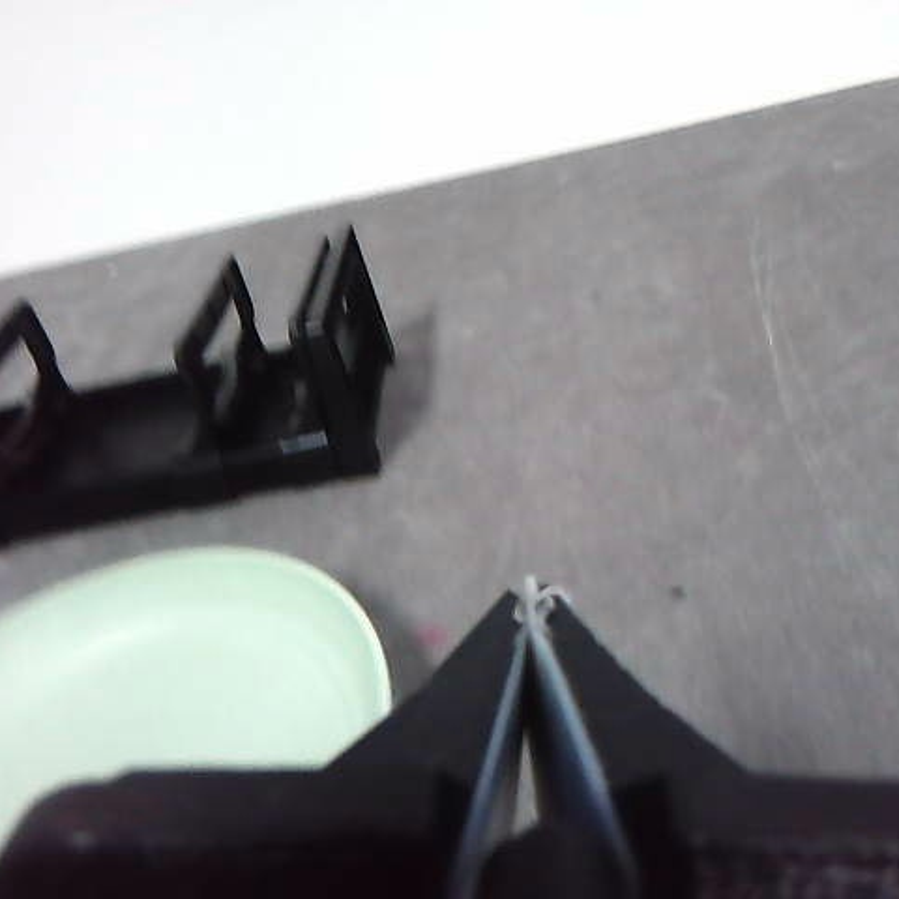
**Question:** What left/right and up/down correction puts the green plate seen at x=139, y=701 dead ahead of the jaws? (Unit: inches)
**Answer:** Left 5.6 inches; down 4.9 inches.

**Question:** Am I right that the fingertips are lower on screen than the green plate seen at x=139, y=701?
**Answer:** No.

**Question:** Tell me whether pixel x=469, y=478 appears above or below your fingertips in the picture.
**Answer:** Above.

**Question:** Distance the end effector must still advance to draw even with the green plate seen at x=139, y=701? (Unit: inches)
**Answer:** 5.4 inches.

